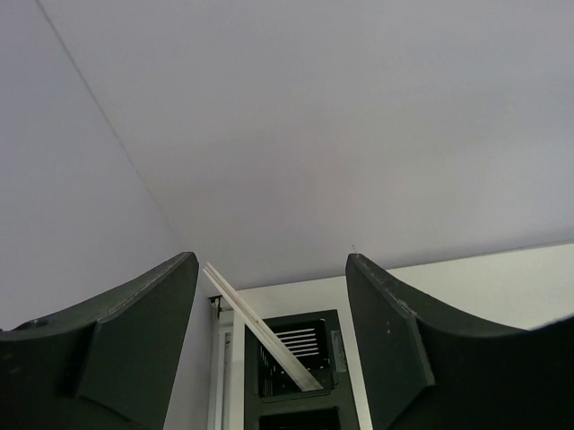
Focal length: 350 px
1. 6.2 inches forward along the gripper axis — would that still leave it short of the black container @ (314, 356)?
No.
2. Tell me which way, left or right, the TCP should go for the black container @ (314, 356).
Right.
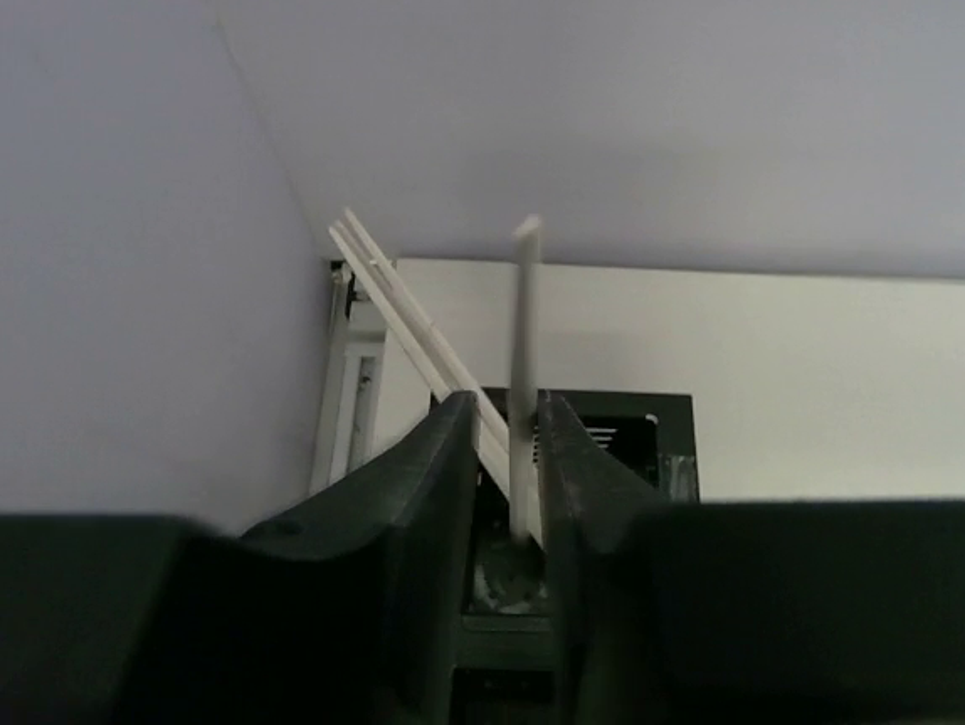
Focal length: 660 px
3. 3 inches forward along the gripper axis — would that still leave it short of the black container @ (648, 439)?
No.
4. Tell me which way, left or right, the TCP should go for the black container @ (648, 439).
Right.
